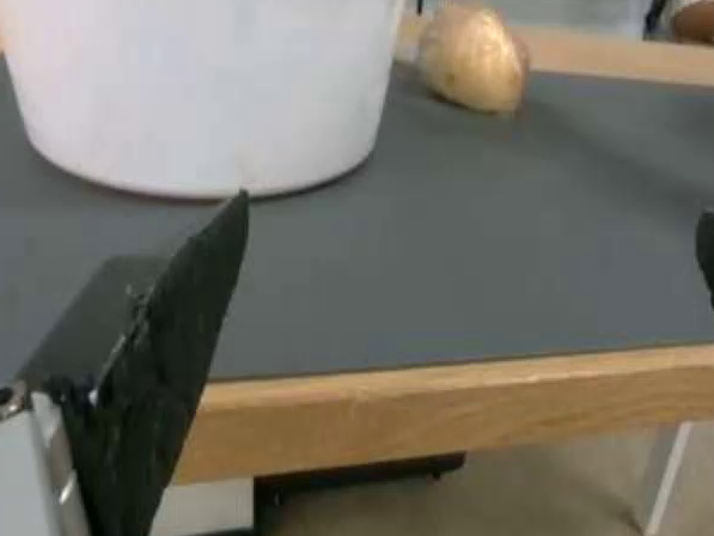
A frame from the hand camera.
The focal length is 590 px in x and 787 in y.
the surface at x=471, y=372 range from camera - 21 centimetres
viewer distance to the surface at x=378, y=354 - 22 centimetres
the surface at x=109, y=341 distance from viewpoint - 9 centimetres
